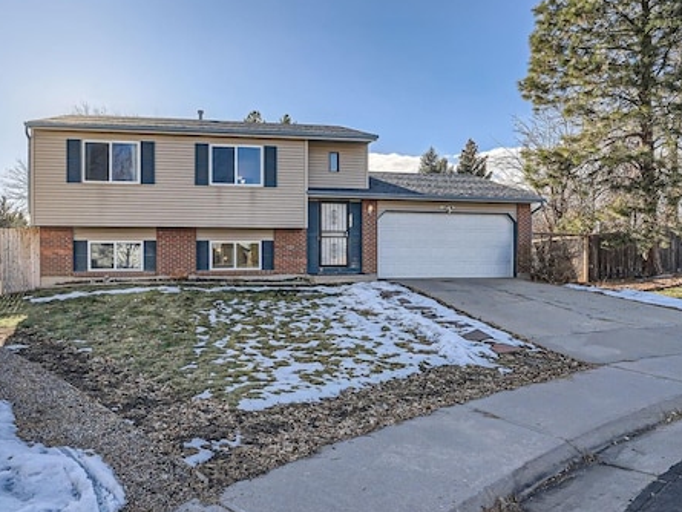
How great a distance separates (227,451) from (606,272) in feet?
57.2

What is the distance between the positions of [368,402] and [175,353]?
10.5 ft

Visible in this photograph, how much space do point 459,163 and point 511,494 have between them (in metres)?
39.9

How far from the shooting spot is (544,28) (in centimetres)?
1829

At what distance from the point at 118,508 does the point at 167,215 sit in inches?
485

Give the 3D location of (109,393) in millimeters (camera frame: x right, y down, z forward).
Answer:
(-2521, 1493, 5620)

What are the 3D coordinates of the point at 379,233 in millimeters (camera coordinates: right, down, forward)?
(1151, -688, 16686)

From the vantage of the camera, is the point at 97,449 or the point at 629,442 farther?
the point at 629,442

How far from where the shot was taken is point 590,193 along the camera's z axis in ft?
60.9

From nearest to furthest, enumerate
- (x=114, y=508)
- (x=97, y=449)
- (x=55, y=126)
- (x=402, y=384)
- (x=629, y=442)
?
(x=114, y=508) → (x=97, y=449) → (x=629, y=442) → (x=402, y=384) → (x=55, y=126)

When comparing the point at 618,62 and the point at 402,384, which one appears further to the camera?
the point at 618,62

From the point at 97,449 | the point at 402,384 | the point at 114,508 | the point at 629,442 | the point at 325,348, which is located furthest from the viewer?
the point at 325,348

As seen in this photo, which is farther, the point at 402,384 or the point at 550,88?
the point at 550,88

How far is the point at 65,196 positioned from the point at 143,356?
28.6 feet

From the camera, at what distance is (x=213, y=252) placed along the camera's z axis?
15.4 metres

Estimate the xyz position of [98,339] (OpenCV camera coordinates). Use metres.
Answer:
(-3.90, 1.34, 8.30)

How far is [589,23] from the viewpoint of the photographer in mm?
17482

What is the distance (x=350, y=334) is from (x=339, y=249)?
7.42 m

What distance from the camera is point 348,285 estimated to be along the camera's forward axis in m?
15.0

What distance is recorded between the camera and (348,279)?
16.0 metres

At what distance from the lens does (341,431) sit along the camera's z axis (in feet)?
15.7

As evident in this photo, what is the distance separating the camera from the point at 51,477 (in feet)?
11.1

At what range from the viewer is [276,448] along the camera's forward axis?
4305 millimetres
